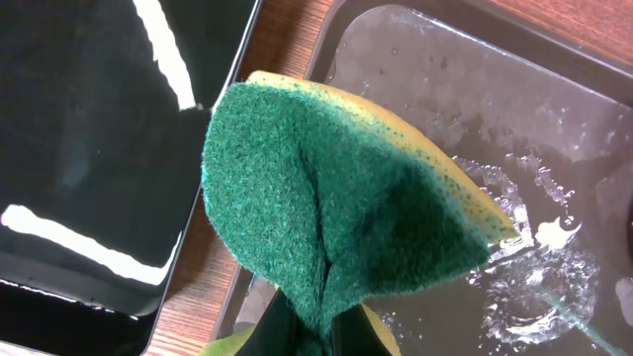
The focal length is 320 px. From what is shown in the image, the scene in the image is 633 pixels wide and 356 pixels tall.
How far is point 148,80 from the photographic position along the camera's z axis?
19.5cm

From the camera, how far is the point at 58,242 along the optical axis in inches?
8.33

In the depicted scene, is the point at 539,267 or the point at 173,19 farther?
the point at 539,267

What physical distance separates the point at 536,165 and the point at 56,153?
31.6 centimetres

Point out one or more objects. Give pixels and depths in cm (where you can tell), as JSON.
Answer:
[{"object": "wet tray floor", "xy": [475, 109], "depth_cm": 21.0}, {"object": "sponge", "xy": [336, 198]}]

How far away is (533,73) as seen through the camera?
20.7cm

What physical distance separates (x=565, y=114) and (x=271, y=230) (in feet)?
0.752

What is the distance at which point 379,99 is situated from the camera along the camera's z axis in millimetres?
206

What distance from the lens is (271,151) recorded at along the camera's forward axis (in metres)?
0.083

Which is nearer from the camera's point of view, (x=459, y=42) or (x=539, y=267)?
(x=459, y=42)

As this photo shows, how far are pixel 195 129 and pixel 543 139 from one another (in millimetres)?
231

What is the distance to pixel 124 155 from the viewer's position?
0.203m

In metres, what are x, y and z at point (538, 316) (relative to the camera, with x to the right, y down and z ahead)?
(0.169, 0.105, 0.242)

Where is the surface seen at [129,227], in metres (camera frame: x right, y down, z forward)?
(-0.125, 0.033, 0.212)

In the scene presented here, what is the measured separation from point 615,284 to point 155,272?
13.27 inches

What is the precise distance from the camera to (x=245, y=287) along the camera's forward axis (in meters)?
0.223

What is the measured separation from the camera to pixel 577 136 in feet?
0.710

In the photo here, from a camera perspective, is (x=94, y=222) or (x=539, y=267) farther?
(x=539, y=267)
